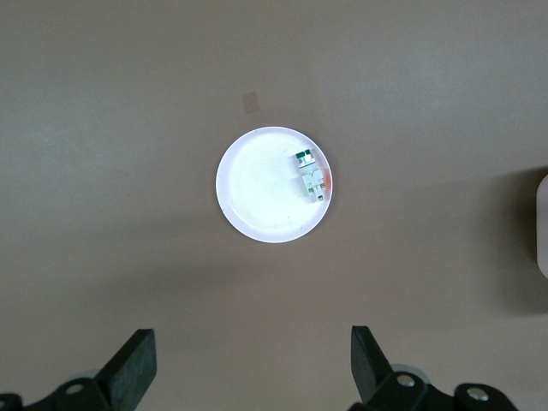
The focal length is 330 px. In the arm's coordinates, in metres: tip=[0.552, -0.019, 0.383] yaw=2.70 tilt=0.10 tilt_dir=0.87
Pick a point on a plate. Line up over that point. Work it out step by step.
Plate: pixel (263, 197)
Going straight down, the gripper lands at: (276, 202)
Gap right in the picture ≈ -0.022 m
Gap up in the picture ≈ 0.009 m
Picture right, in the arm's axes = (cos(yaw), sin(yaw)) = (cos(2.70), sin(2.70)) = (-0.904, 0.427)
Picture up, in the arm's axes = (-sin(yaw), cos(yaw)) = (-0.427, -0.904)
Move = gap right * picture right + gap up * picture up = -0.022 * (-0.904, 0.427) + 0.009 * (-0.427, -0.904) = (0.016, -0.018) m
Goal = tip + move = (0.552, -0.019) + (0.016, -0.018) = (0.568, -0.037) m
Length of the move = sqrt(0.016^2 + (-0.018)^2) = 0.024 m
Lined up before moving (within 0.02 m)? 0.024 >= 0.02, so no
